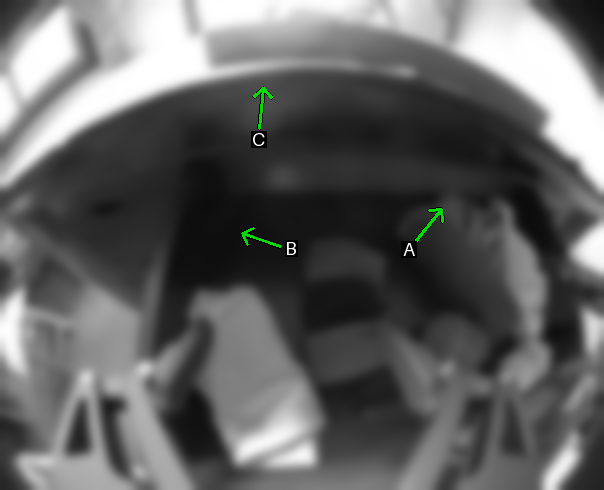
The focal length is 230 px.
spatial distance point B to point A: 217 mm
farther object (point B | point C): point B
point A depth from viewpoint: 221 mm
